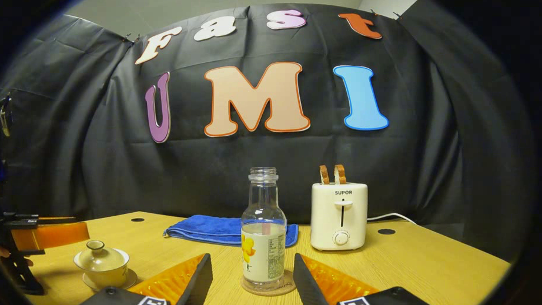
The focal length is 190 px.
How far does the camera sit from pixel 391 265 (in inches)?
8.88

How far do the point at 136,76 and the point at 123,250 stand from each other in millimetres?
950

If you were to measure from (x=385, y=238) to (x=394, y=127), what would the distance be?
16.48 inches

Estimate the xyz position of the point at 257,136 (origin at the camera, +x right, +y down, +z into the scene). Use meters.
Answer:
(-0.045, -0.062, 0.619)

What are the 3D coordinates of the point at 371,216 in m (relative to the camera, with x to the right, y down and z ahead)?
(0.350, 0.235, 0.542)

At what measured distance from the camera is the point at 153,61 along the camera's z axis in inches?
28.94

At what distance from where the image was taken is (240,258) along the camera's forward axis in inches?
12.12

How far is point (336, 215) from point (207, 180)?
465mm

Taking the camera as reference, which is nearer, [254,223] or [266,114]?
[254,223]

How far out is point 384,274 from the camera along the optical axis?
0.203 meters

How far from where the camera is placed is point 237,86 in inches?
25.45

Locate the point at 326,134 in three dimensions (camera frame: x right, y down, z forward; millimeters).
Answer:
(180, -68, 588)

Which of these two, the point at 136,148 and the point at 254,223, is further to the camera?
the point at 136,148

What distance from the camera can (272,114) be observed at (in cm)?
61.8

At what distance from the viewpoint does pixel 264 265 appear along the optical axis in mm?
189

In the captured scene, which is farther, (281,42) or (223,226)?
(281,42)

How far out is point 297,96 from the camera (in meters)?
0.613

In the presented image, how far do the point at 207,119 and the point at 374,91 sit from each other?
618 millimetres

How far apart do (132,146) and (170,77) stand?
0.392 m

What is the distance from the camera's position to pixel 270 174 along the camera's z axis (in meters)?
0.228

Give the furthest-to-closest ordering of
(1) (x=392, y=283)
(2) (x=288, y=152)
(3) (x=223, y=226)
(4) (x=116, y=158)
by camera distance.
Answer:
(4) (x=116, y=158) → (2) (x=288, y=152) → (3) (x=223, y=226) → (1) (x=392, y=283)

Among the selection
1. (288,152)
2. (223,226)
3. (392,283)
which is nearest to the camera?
(392,283)

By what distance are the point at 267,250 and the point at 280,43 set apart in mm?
796
